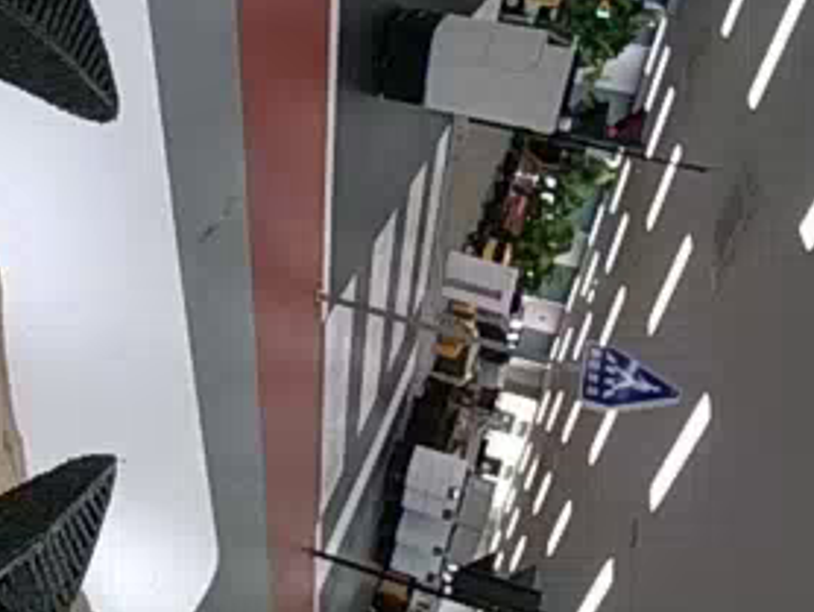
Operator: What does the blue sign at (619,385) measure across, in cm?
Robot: 42.0
